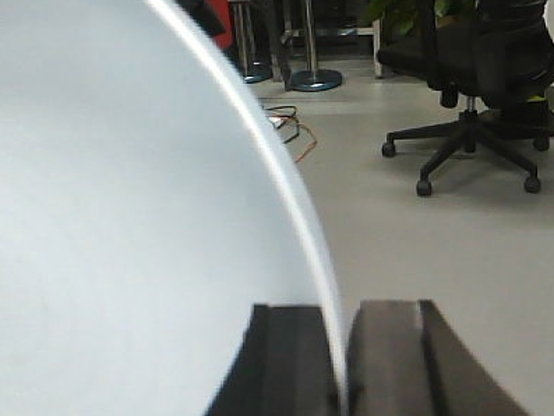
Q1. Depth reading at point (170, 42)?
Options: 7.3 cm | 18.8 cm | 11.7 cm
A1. 11.7 cm

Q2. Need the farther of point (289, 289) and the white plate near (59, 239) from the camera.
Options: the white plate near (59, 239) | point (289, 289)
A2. the white plate near (59, 239)

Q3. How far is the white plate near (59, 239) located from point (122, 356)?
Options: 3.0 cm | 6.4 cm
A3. 3.0 cm

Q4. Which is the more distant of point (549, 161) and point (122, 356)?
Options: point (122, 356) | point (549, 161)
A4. point (549, 161)

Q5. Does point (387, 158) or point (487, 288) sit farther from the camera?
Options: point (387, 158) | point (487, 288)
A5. point (387, 158)

